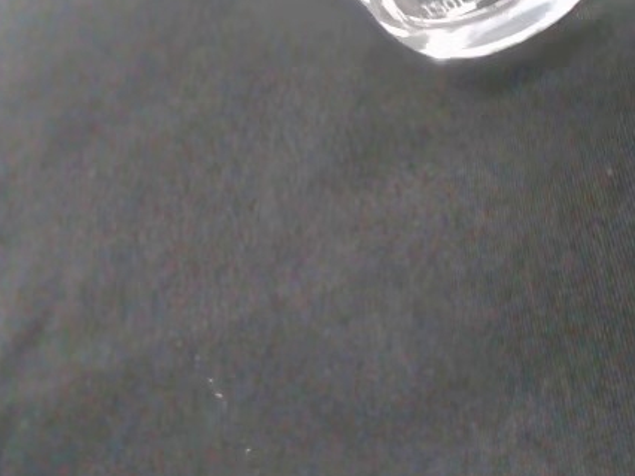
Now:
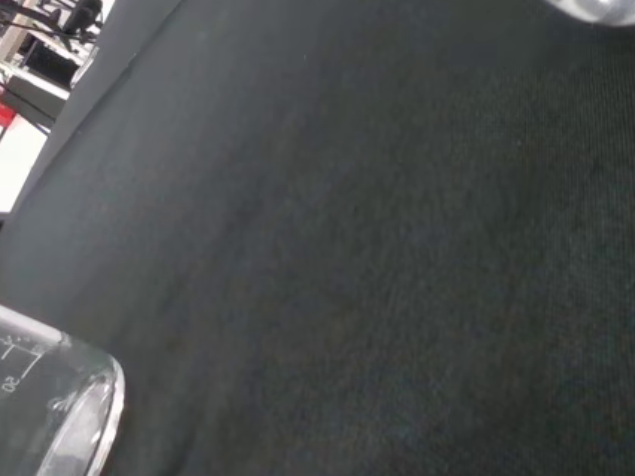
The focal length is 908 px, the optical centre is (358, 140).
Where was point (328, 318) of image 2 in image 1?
[194, 220]
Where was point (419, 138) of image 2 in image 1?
[271, 91]
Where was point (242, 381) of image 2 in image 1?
[102, 266]
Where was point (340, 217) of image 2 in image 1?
[195, 144]
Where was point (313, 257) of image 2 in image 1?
[169, 173]
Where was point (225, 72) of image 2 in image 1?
out of view
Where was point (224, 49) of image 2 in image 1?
out of view
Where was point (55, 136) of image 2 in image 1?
out of view
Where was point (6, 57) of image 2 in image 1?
out of view
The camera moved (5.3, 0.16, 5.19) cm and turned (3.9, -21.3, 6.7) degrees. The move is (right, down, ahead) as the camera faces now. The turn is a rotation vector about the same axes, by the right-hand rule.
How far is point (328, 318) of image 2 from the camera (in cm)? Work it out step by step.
In image 1: (194, 220)
Lens distortion: small
Corrected for the turn = (194, 220) rotated by (-3.9, 21.3, -6.7) degrees = (549, 283)
Shift in x = 549 - 328 = 221 px
Pixels from centre = 549 - 358 = 191 px
Depth = (focal length * move right - pixels from centre * move ahead) / shift = (908 * 5.3 - 191 * 5.19) / 221 = (4812.4 - 991.29) / 221 = 3821.11 / 221 = 17.3 cm
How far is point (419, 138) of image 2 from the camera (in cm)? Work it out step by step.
In image 1: (271, 91)
Lens distortion: small
Corrected for the turn = (271, 91) rotated by (-3.9, 21.3, -6.7) degrees = (613, 143)
Shift in x = 613 - 419 = 194 px
Pixels from centre = 613 - 358 = 255 px
Depth = (focal length * move right - pixels from centre * move ahead) / shift = (908 * 5.3 - 255 * 5.19) / 194 = (4812.4 - 1323.45) / 194 = 3488.95 / 194 = 18.0 cm
